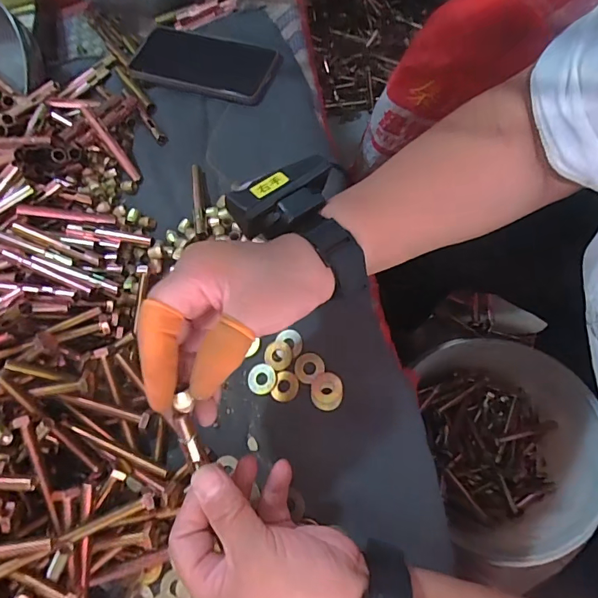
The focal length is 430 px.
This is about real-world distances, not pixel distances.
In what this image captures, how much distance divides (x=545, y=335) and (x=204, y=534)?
0.484 m

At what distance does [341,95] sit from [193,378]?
971 mm

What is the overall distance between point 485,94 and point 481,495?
54.4cm

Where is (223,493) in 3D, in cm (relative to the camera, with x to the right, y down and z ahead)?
(-4.2, 10.9, 24.1)

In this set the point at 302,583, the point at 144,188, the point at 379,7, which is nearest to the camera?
the point at 302,583

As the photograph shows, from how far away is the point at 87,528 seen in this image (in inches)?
11.37

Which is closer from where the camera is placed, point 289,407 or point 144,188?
point 289,407

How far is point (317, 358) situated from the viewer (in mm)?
351

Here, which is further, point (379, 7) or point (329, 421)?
point (379, 7)

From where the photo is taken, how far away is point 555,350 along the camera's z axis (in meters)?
0.552

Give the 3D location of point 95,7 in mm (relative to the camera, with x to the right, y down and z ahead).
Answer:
(-274, -392, 580)

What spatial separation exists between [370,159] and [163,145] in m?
0.269

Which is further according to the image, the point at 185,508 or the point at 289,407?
the point at 289,407

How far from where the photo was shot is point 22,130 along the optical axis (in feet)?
1.389

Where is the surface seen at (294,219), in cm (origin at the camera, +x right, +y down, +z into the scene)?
(-0.3, -4.9, 26.6)

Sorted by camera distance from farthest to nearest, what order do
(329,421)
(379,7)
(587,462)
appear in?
(379,7)
(587,462)
(329,421)

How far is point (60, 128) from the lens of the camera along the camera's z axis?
0.458 m

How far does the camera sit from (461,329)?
2.635 ft

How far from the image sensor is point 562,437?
1.987 feet

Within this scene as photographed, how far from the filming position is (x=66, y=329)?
0.353 meters

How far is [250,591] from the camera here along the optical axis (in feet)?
0.729

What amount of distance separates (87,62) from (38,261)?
1.039 feet

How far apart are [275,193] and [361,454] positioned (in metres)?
0.200
